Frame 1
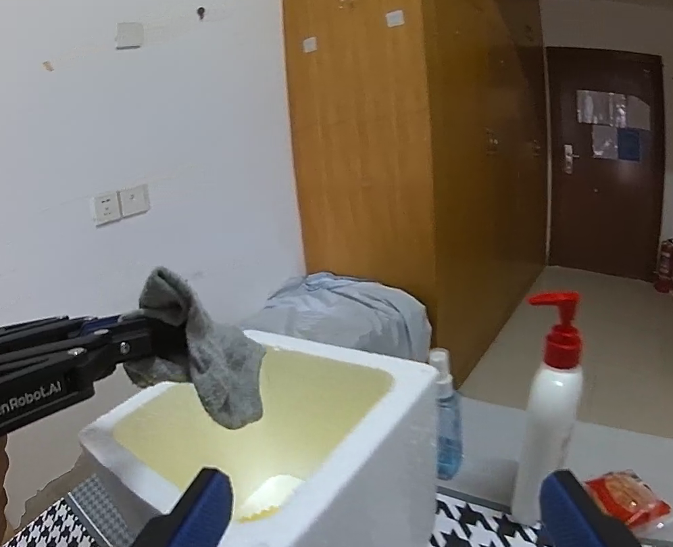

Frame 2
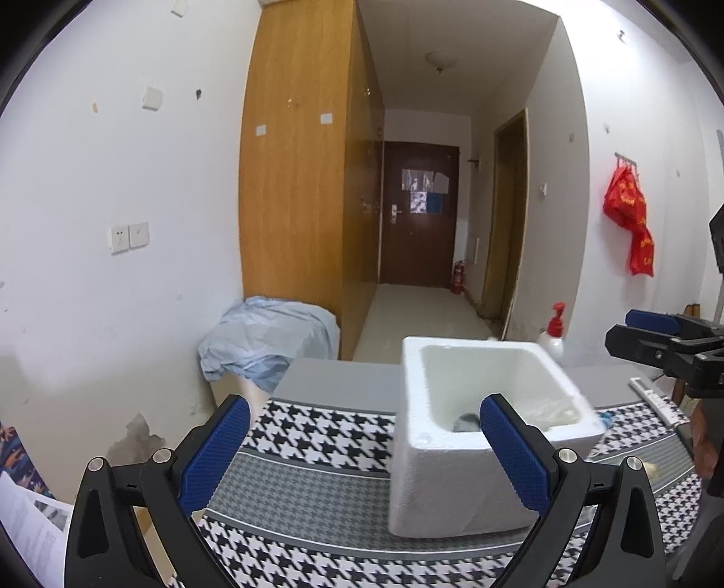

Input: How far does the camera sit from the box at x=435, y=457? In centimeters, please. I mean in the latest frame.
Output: 16.6 cm.
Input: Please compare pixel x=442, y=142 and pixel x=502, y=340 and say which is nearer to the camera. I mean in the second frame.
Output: Looks like pixel x=502, y=340.
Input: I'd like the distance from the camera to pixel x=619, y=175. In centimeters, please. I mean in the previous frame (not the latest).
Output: About 284.7 cm.
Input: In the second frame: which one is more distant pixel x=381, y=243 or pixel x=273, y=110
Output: My answer is pixel x=381, y=243.
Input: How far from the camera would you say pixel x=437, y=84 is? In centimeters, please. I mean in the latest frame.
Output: The camera is 216.3 cm from pixel x=437, y=84.
